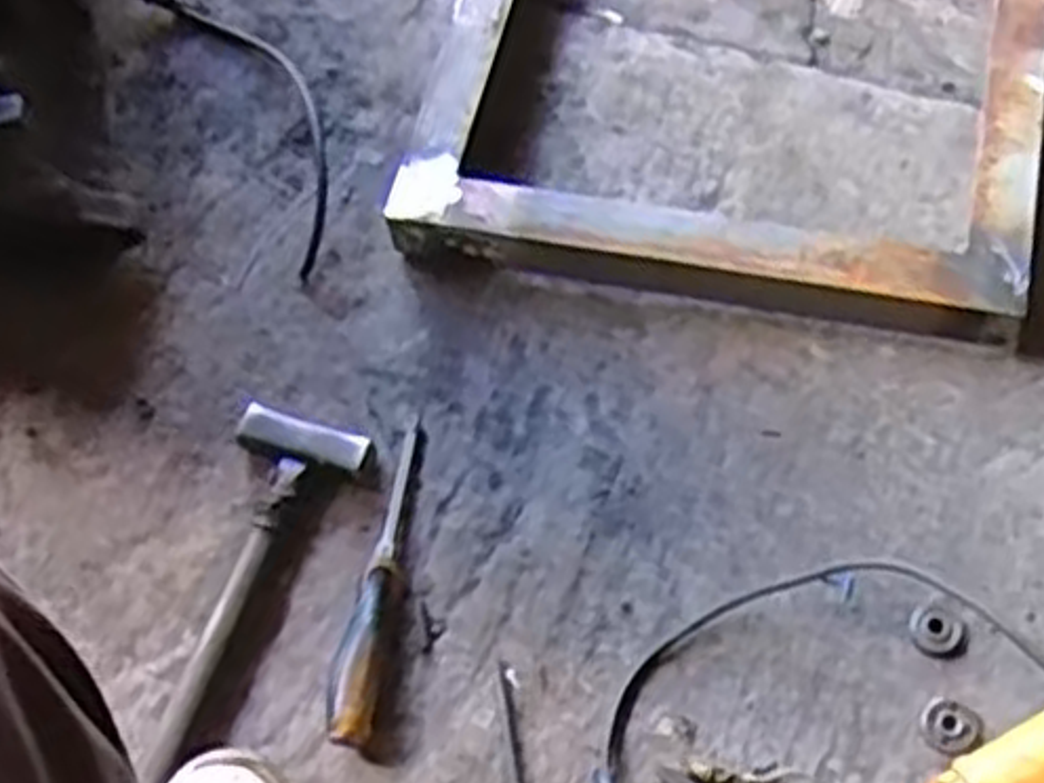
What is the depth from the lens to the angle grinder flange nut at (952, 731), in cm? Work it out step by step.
Opposite edges: (920, 727), (985, 727)
Real size across the view: about 3.6 cm
Size in pixels = 985 - 920 = 65 px
Focal length: about 1310 px
Distance = focal length * real size / size in pixels = 1310 * 3.6 / 65 = 72.6 cm
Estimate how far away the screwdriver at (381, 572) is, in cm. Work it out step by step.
Opposite edges: (412, 418), (343, 746)
Real size across the view: about 19.3 cm
Size in pixels = sqrt((412 - 343)^2 + (746 - 418)^2) = 335 px
Distance = focal length * real size / size in pixels = 1310 * 19.3 / 335 = 75.5 cm
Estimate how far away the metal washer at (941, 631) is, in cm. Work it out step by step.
Opposite edges: (908, 631), (968, 631)
Real size across the view: about 3.3 cm
Size in pixels = 968 - 908 = 60 px
Distance = focal length * real size / size in pixels = 1310 * 3.3 / 60 = 72.0 cm
